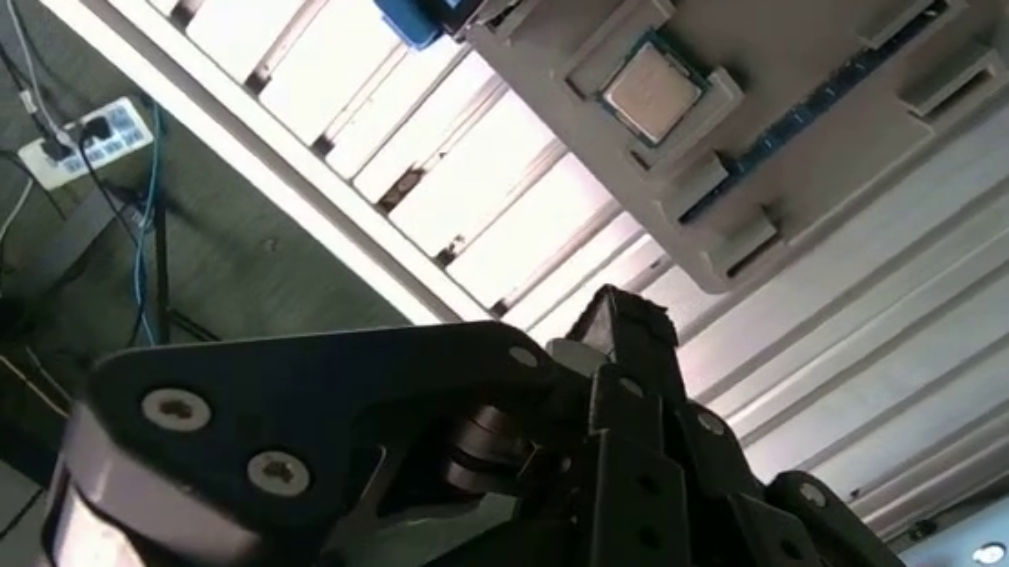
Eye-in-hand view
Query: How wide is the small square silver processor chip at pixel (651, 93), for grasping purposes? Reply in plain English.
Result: Around 3.3 cm, I'd say.
